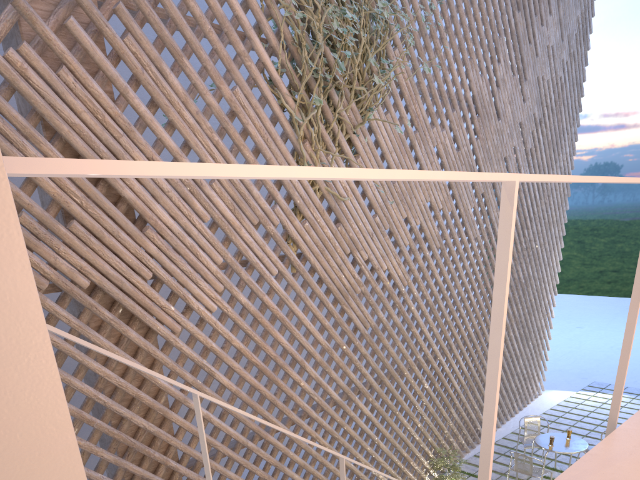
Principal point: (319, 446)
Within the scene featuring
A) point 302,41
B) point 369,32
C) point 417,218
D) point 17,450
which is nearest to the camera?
point 17,450

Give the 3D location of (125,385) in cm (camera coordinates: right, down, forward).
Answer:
(-66, -21, 174)

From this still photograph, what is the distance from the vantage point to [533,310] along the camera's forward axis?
4.78m

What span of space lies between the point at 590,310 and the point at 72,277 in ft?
33.8

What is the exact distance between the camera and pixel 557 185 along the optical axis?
4.50 metres

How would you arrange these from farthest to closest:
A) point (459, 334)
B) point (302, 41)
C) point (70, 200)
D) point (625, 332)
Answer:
point (459, 334) > point (302, 41) > point (70, 200) > point (625, 332)

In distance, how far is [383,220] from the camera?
266 cm

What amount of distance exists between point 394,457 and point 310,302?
4.29 ft

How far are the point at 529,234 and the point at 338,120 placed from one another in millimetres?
2581

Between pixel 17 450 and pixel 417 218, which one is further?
pixel 417 218

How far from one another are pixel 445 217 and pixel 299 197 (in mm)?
1378

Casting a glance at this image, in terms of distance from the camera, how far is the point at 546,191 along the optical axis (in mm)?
4319

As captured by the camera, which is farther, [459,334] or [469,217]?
[459,334]

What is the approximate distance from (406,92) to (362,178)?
2667 mm

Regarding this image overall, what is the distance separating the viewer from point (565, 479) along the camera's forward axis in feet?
3.03

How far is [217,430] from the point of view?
7.16ft

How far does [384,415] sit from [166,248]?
5.60 feet

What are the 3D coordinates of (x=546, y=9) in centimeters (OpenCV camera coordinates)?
(157, -304, 357)

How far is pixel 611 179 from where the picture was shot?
0.78 metres

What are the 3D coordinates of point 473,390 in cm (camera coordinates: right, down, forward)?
(123, -45, 411)

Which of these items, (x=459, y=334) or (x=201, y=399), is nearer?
(x=201, y=399)

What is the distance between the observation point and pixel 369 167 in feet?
8.12

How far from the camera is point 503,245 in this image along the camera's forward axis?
630 millimetres
